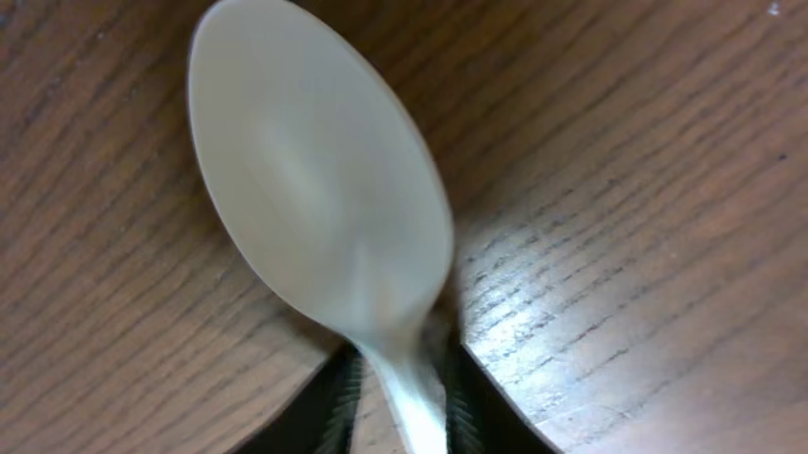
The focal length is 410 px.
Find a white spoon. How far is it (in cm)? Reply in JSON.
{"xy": [323, 183], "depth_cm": 7.0}
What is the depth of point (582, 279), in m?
0.083
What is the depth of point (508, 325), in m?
0.088
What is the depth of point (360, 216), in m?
0.073
